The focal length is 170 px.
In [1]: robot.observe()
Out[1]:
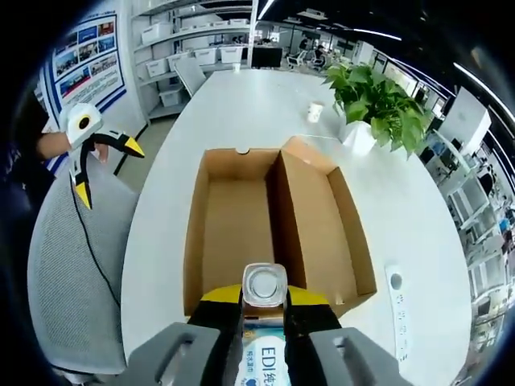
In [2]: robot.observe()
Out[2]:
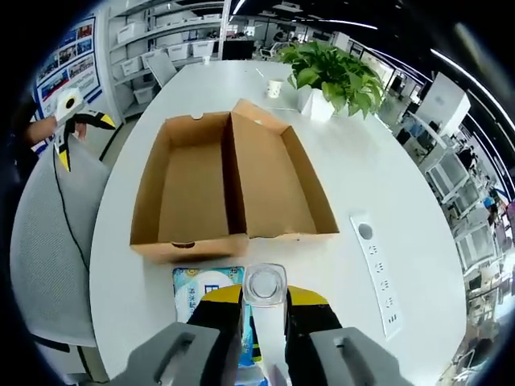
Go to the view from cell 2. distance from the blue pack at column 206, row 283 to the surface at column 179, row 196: 191 mm
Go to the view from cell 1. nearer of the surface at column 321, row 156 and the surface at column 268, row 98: the surface at column 321, row 156
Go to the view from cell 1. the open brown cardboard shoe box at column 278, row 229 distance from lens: 321 mm
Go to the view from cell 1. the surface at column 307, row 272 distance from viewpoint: 203 mm
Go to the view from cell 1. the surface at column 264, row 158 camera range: 342 mm
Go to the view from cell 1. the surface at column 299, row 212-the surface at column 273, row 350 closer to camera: the surface at column 273, row 350
